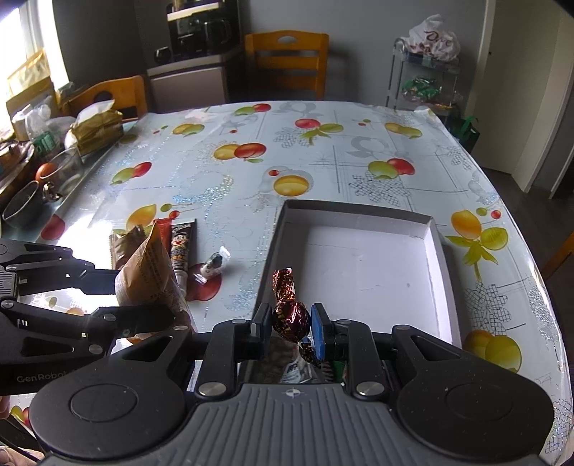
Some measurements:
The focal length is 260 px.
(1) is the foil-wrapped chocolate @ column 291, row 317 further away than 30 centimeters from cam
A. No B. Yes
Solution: A.
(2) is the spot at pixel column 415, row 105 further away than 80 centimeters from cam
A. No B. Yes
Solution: B.
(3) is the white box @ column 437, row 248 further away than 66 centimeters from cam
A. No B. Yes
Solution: A.
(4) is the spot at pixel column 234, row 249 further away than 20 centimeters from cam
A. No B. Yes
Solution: B.
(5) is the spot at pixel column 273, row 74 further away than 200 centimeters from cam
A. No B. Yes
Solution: A.
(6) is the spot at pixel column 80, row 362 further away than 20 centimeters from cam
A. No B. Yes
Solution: A.
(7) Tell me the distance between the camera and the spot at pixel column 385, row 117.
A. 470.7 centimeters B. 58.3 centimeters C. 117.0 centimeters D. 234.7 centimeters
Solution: B.
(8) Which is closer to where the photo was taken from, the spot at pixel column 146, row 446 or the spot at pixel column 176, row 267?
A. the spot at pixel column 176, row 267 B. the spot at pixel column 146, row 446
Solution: B.
